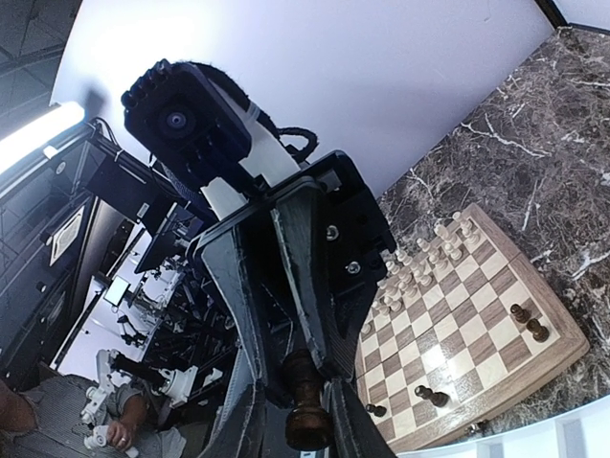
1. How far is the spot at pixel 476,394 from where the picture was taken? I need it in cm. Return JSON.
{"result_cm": 28.1}
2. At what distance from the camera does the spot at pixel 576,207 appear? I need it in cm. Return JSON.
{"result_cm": 31.1}
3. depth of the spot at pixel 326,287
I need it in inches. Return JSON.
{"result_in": 4.6}
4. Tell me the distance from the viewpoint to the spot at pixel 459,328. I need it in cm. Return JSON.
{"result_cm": 35.5}
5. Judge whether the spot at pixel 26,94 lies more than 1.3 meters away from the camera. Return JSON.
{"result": true}
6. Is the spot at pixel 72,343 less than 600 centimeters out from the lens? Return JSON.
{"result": true}
